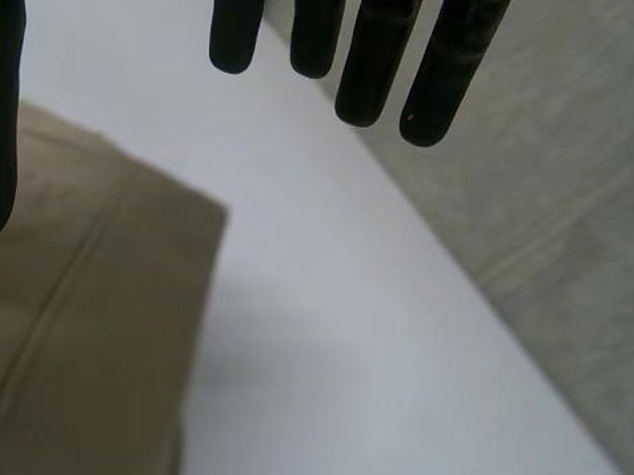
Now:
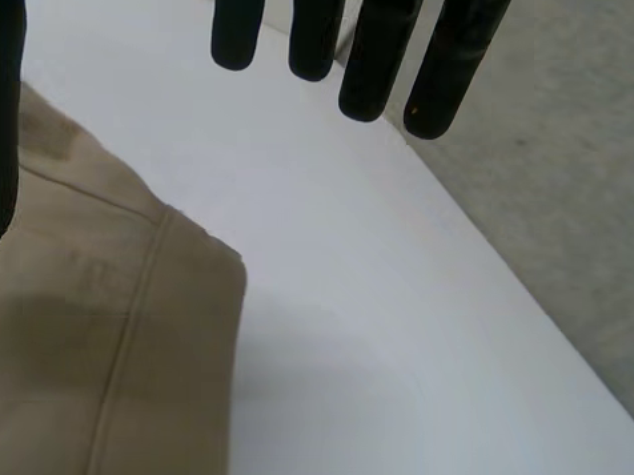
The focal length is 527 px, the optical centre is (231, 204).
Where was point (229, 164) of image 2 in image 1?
[148, 100]
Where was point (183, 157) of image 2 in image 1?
[99, 90]
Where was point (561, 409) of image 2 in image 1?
[459, 333]
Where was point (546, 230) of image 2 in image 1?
[450, 176]
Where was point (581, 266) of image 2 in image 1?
[479, 208]
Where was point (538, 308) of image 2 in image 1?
[442, 247]
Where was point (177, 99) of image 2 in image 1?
[93, 33]
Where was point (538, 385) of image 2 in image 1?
[440, 312]
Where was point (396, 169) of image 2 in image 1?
[314, 118]
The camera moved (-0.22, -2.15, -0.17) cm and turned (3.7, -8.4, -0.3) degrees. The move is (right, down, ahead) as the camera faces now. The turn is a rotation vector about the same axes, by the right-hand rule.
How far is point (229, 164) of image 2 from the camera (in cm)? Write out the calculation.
Match in image 1: (148, 100)
Lens distortion: small
Corrected for the turn = (148, 100) rotated by (-3.7, 8.4, 0.3) degrees = (227, 136)
Disparity in y = 136 - 164 = -28 px
Pixels from centre = 136 - 204 = -68 px
Depth = (focal length · move down - pixels from centre · move ahead) / disparity = (527 · (-2.15) - (-68) · (-0.17)) / (-28) = (-1133.05 - 11.56) / (-28) = -1144.61 / (-28) = 40.9 cm
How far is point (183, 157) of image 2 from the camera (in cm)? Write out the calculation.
Match in image 1: (99, 90)
Lens distortion: small
Corrected for the turn = (99, 90) rotated by (-3.7, 8.4, 0.3) degrees = (180, 127)
Disparity in y = 127 - 157 = -30 px
Pixels from centre = 127 - 204 = -77 px
Depth = (focal length · move down - pixels from centre · move ahead) / disparity = (527 · (-2.15) - (-77) · (-0.17)) / (-30) = (-1133.05 - 13.09) / (-30) = -1146.14 / (-30) = 38.2 cm
